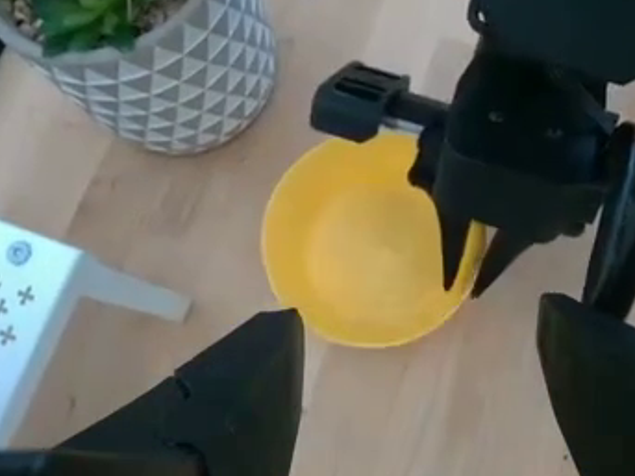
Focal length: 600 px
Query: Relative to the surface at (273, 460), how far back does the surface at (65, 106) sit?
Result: About 0.337 meters.
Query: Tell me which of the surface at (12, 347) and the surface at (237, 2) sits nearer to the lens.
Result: Closer: the surface at (12, 347)
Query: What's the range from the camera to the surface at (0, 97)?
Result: Its depth is about 0.433 meters.
